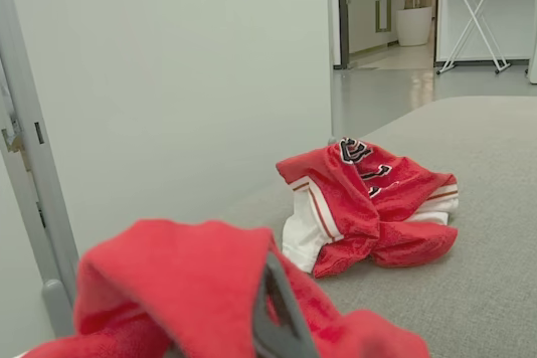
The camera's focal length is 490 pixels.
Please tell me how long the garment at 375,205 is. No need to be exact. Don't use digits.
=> nineteen centimetres
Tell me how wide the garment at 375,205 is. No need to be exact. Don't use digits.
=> thirteen centimetres
